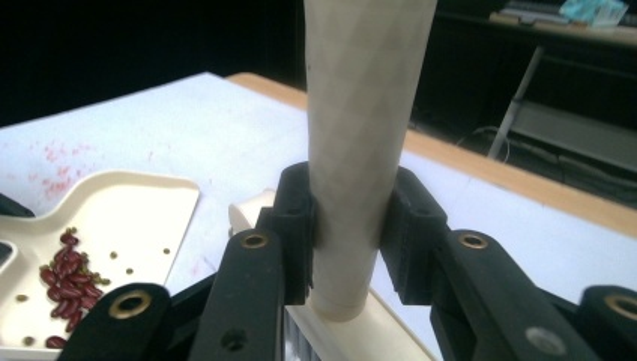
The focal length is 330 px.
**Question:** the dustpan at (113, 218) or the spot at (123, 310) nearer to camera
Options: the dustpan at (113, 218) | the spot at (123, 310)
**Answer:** the spot at (123, 310)

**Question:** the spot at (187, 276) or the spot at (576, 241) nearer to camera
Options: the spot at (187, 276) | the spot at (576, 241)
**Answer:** the spot at (187, 276)

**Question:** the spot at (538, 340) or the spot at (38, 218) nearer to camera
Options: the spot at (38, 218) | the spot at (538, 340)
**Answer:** the spot at (538, 340)

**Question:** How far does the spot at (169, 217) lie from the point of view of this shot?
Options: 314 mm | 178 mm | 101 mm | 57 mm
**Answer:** 314 mm

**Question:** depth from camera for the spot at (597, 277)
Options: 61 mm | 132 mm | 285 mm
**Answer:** 285 mm

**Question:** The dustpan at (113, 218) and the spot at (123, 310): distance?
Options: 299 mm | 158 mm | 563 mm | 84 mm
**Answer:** 299 mm

